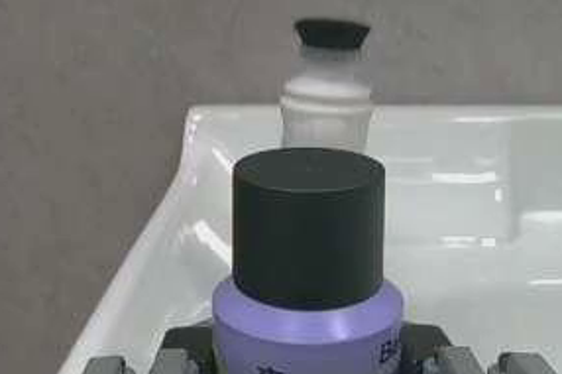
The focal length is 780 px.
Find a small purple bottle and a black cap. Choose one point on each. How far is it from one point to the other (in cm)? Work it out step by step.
Small purple bottle: at (309, 317), depth: about 18.3 cm
Black cap: at (309, 205), depth: about 17.9 cm
Difference in the image plane: about 2.7 cm
Depth difference = 18.3 - 17.9 = 0.4 cm
Straight-line distance = sqrt(difference in the image plane^2 + depth difference^2) = sqrt(2.7^2 + 0.4^2) = 2.7 cm
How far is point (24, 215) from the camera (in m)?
0.580
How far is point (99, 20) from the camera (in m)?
0.534
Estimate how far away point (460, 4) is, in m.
0.513
